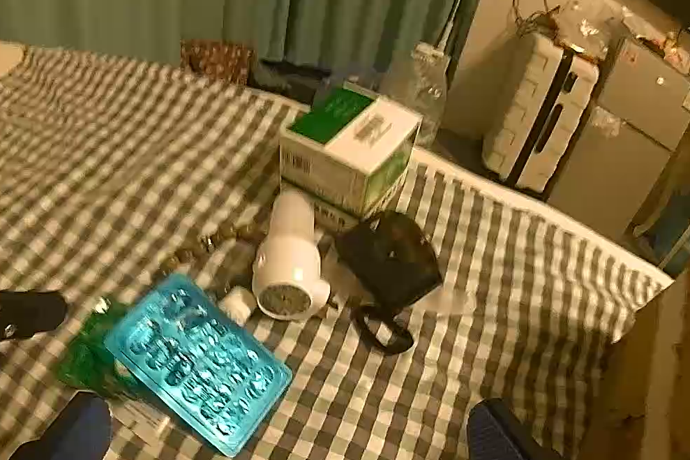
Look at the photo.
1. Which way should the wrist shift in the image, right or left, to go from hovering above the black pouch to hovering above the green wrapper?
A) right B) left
B)
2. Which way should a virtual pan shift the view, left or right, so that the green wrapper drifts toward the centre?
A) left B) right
A)
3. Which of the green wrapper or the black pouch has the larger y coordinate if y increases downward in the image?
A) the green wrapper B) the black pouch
A)
